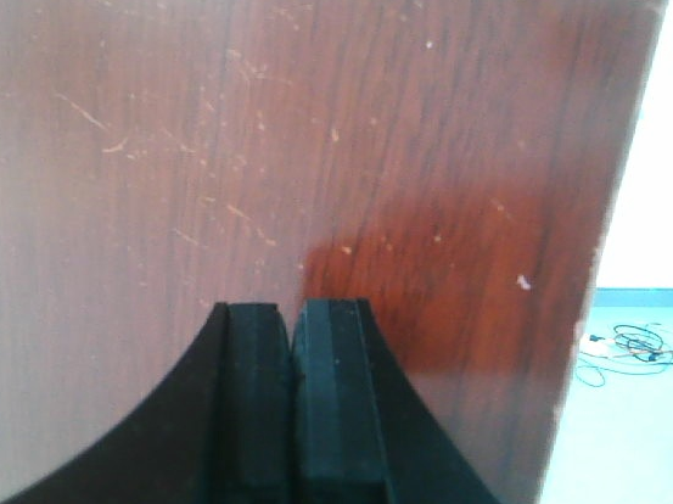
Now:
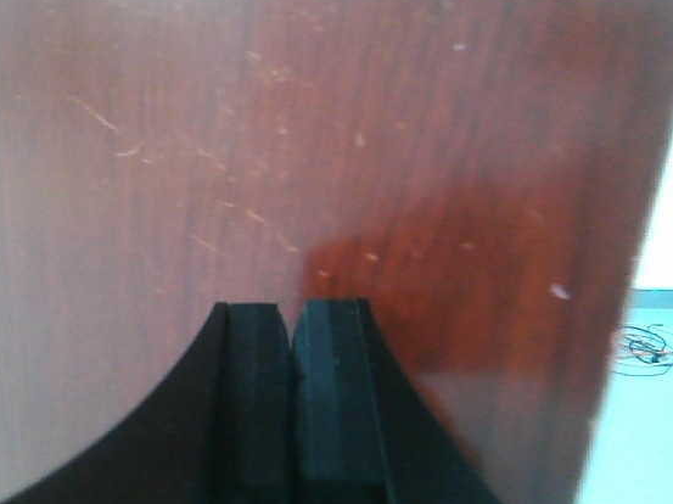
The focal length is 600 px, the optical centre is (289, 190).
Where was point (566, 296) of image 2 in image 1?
[531, 286]
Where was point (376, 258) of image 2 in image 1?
[351, 251]
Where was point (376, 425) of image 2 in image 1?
on the gripper
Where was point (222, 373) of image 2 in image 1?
on the gripper
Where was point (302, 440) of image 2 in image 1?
on the gripper
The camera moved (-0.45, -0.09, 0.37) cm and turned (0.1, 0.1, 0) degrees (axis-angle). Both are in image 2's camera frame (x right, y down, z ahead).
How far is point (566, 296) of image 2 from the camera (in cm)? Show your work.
Same point in image 1: (531, 286)
Lens distortion: small
Without the rotation = (531, 286) rotated by (-0.1, -0.1, 0) degrees = (530, 287)
Parallax in x = 530 − 566 = -36 px
Pixels from centre = 530 − 289 = 241 px
Depth = (focal length × move right − pixels from centre × move ahead) / parallax = (600 × (-0.45) − 241 × 0.37) / (-36) = (-270 − 89.17) / (-36) = -359.17 / (-36) = 10.0 cm
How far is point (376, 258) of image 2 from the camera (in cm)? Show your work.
Same point in image 1: (351, 251)
Lens distortion: small
Without the rotation = (351, 251) rotated by (-0.1, -0.1, 0) degrees = (350, 252)
Parallax in x = 350 − 376 = -26 px
Pixels from centre = 350 − 289 = 61 px
Depth = (focal length × move right − pixels from centre × move ahead) / parallax = (600 × (-0.45) − 61 × 0.37) / (-26) = (-270 − 22.57) / (-26) = -292.57 / (-26) = 11.3 cm
